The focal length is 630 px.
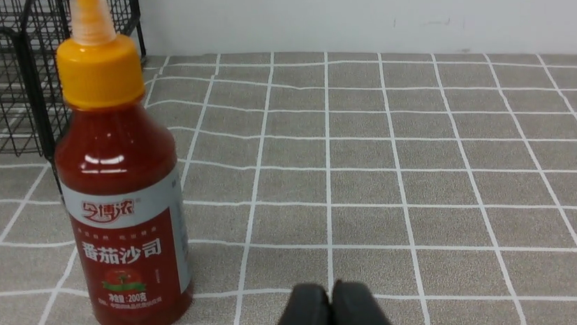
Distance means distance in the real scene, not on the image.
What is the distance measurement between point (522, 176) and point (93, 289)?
0.29 metres

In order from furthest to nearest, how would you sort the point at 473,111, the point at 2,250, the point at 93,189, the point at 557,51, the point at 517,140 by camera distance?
1. the point at 557,51
2. the point at 473,111
3. the point at 517,140
4. the point at 2,250
5. the point at 93,189

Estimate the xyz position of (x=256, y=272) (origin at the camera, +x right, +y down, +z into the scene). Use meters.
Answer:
(-0.018, 0.063, 0.361)

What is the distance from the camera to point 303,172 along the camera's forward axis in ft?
1.45

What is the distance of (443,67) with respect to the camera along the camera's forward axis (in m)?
0.57

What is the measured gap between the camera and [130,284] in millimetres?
306

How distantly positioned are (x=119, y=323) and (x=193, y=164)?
0.15 meters

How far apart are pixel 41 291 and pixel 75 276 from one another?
0.02 m

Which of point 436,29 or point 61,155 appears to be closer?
point 61,155

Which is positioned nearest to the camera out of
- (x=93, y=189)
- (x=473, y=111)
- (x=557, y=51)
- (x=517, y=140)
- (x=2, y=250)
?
(x=93, y=189)

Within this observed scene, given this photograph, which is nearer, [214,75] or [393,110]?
[393,110]

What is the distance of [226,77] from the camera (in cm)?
55.7

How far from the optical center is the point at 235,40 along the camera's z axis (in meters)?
0.59

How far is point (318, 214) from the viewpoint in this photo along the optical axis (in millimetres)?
403

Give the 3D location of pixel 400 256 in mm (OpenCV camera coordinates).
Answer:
(66, 56, 371)

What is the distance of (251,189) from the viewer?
42.4 cm

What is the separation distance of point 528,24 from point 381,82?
15.2 cm

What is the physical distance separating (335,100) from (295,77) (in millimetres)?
53

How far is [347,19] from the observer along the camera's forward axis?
57.6cm

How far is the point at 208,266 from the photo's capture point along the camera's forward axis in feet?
1.20

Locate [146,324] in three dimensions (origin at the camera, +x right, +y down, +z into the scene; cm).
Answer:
(-7.1, 8.2, 32.2)

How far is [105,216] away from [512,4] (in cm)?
42.9

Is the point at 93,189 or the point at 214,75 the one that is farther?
the point at 214,75
